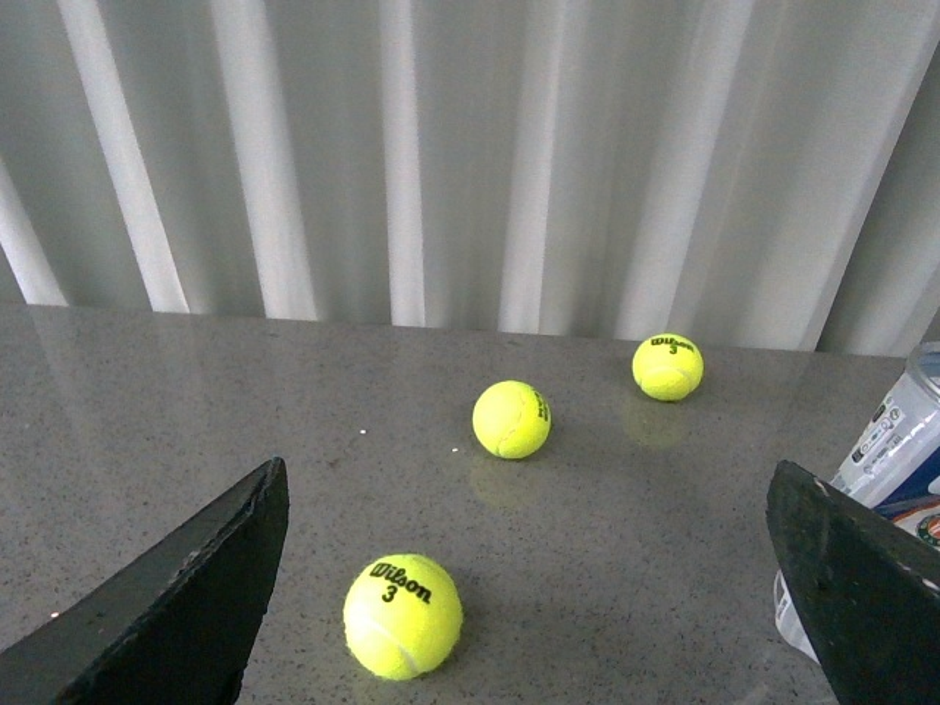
**Question:** Teleop check — nudging the hand 30 cm forward, would it still be short of the can seen at <899, 448>?
**Answer:** No.

**Question:** What's the horizontal offset of the can seen at <899, 448> from the tool tip in this view in cm? Digits only. Use signs: + is right.
**Answer:** 20.1

